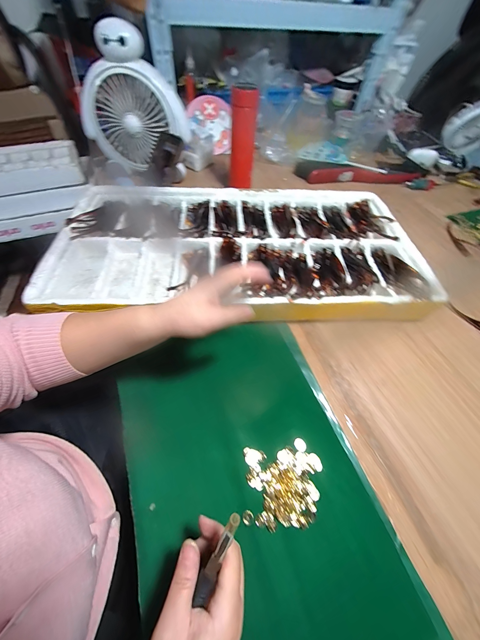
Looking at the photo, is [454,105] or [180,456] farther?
[454,105]

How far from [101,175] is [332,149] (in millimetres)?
758

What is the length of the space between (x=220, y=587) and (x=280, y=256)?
0.459 m

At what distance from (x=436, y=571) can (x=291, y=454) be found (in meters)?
0.195

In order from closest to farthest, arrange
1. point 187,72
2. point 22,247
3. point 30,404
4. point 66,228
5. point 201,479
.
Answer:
1. point 201,479
2. point 30,404
3. point 66,228
4. point 187,72
5. point 22,247

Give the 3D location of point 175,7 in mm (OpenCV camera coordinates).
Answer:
(-170, -825, 629)

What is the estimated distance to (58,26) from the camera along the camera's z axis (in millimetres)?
769

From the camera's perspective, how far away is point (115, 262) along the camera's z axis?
18.54 inches

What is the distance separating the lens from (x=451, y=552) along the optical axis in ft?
0.931

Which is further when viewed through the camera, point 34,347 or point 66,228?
point 66,228

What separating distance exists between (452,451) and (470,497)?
53 mm

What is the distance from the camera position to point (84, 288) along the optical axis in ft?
1.442

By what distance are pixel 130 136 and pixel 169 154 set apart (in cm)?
13.1

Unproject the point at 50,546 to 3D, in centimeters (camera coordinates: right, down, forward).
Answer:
(-16.0, 19.1, 20.0)

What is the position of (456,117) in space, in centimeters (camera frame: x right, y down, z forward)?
(76.3, -71.7, 84.1)

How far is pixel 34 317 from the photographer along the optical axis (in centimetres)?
29.0

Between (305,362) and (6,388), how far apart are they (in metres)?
0.383

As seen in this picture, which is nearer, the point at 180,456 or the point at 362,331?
the point at 180,456

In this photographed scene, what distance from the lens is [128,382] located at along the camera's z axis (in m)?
0.363

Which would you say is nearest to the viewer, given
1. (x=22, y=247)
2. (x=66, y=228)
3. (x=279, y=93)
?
(x=66, y=228)

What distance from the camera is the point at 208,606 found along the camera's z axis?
0.187 m

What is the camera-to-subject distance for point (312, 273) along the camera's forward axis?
46.3 centimetres

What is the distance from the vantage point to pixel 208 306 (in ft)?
0.870
